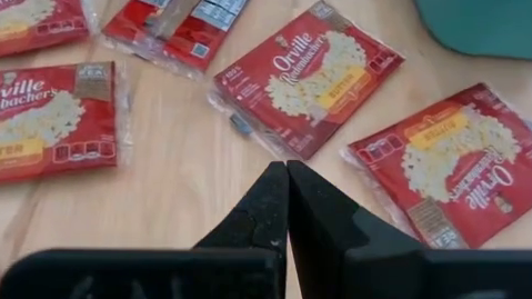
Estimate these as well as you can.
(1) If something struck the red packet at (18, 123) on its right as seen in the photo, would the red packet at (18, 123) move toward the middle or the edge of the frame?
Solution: the edge
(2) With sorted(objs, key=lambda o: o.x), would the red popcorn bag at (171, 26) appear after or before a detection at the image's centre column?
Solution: before
